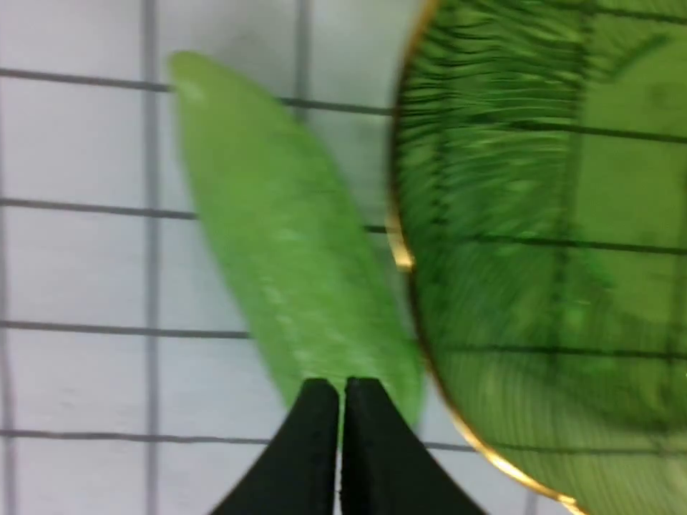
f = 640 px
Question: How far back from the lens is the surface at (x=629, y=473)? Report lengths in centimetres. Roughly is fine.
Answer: Estimated at 24cm.

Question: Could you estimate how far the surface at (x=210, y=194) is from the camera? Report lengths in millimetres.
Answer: Estimated at 188mm.

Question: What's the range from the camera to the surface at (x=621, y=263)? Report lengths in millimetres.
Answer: Looks like 236mm.

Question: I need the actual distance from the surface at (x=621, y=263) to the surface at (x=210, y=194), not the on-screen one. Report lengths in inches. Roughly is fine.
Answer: The distance is about 6in.

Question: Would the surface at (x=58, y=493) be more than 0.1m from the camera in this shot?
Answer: Yep

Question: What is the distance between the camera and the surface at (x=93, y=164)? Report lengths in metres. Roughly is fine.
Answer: It's about 0.20m away.

